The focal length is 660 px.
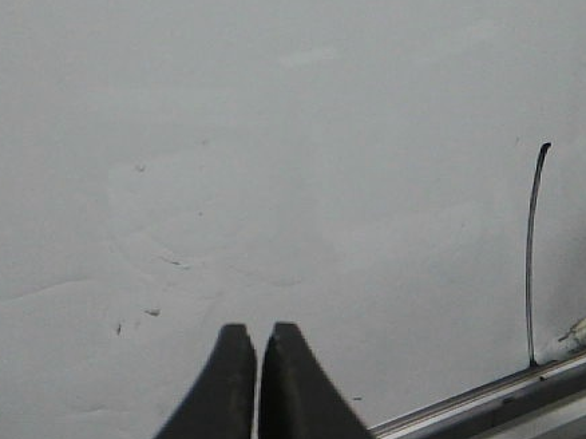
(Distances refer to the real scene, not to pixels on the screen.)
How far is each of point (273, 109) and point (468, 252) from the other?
0.16 metres

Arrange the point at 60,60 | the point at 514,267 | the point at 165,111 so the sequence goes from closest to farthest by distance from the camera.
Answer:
the point at 60,60, the point at 165,111, the point at 514,267

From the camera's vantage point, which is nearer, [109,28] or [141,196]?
[109,28]

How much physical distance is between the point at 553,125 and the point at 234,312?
215 mm

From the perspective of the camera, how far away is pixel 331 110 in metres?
0.33

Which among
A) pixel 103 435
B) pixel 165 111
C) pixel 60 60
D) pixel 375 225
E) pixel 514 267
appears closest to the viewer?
pixel 60 60

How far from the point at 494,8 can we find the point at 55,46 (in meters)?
0.22

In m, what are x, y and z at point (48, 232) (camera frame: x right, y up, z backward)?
(-0.108, -0.006, -0.287)

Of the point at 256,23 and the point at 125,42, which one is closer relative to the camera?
the point at 125,42

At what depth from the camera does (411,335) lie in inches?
15.87

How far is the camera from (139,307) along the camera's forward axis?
1.047 ft

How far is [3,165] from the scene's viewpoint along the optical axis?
0.883ft

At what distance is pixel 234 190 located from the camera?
0.32 meters

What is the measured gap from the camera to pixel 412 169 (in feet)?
1.19

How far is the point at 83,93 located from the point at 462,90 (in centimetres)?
19.8

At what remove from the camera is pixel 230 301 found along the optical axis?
34.1 cm

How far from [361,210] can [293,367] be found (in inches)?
10.38

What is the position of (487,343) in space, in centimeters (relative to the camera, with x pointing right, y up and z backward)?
(12.3, -7.8, -43.4)

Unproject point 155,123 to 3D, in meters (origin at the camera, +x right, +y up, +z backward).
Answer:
(-0.061, 0.043, -0.291)

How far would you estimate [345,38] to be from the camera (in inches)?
12.46

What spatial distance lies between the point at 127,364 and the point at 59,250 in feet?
0.23

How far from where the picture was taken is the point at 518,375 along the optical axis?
0.46 meters

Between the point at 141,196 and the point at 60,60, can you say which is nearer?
the point at 60,60
